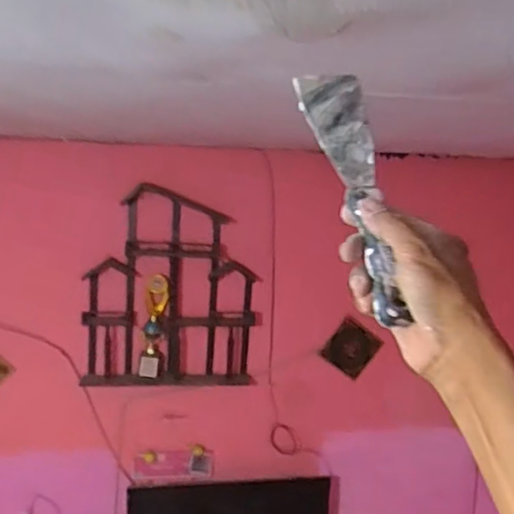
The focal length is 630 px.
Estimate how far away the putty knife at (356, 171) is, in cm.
42.9
